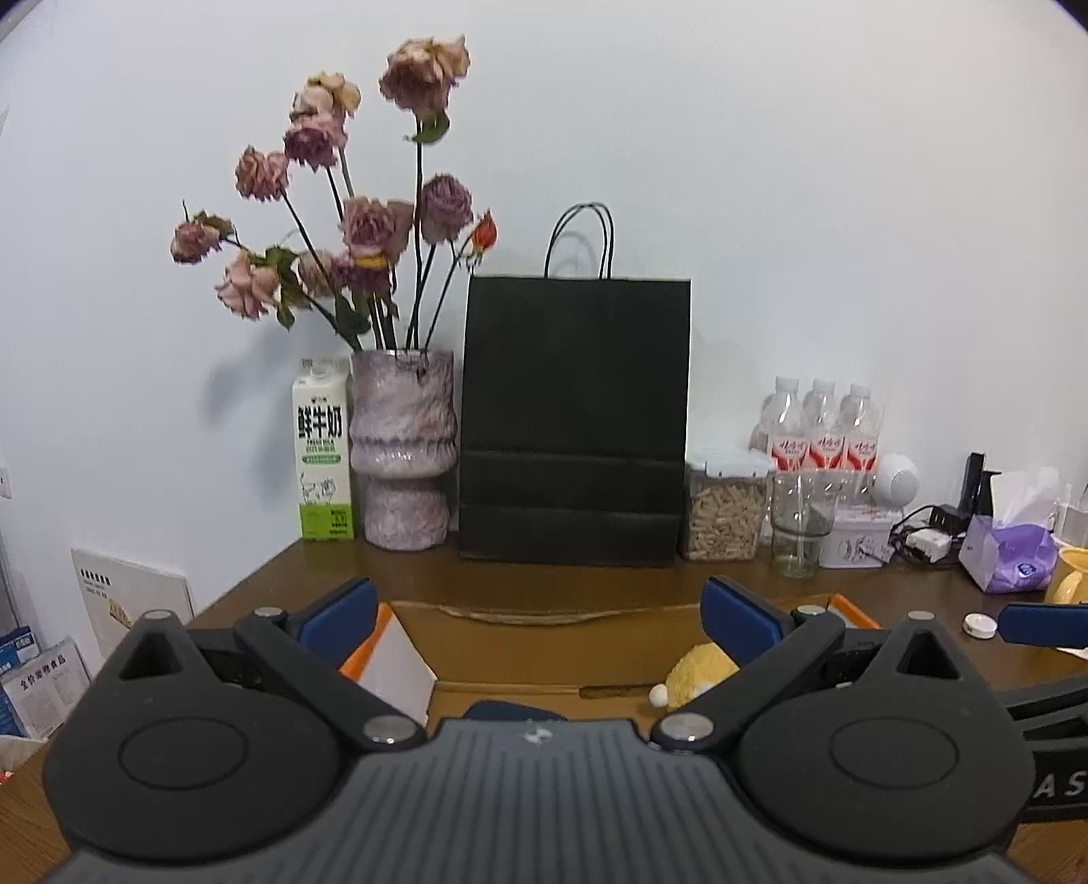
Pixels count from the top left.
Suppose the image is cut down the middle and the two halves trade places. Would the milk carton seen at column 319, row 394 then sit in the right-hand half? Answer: yes
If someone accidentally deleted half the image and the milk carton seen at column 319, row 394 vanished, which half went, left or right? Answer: left
